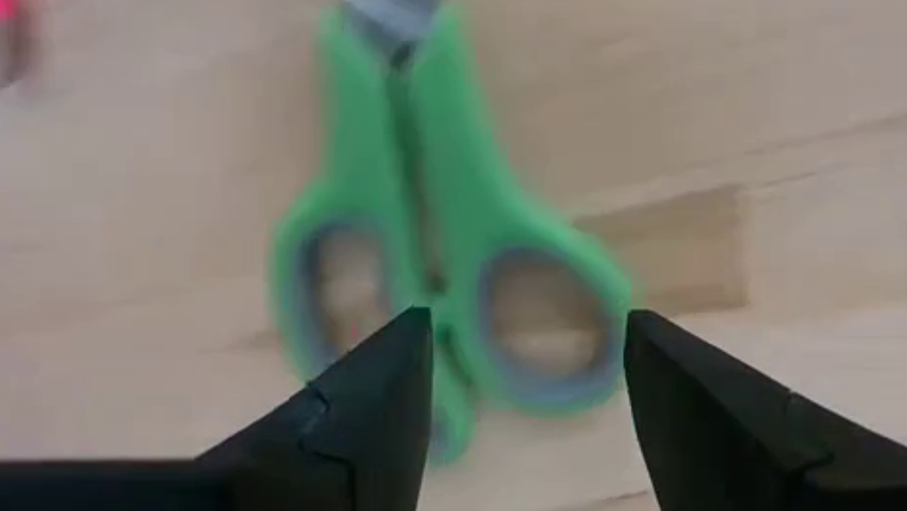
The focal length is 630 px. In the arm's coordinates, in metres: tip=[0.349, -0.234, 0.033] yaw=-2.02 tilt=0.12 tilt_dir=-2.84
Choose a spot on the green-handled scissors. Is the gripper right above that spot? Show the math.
Green-handled scissors: at (418, 210)
Spot straight below the gripper: (516, 266)
Offset right in the image ≈ -0.021 m
Offset up in the image ≈ 0.013 m
Image right, in the arm's axes = (cos(yaw), sin(yaw)) = (cos(-2.02), sin(-2.02)) = (-0.434, -0.901)
Image up, in the arm's axes = (-sin(yaw), cos(yaw)) = (0.901, -0.434)
Move = offset right × image right + offset up × image up = -0.021 × (-0.434, -0.901) + 0.013 × (0.901, -0.434) = (0.021, 0.013) m
Goal = tip + move = (0.349, -0.234) + (0.021, 0.013) = (0.370, -0.221) m
Distance to move = √(0.021² + 0.013²) = 0.025 m
Lined up (within 0.02 m)? 0.025 ≥ 0.02, so no
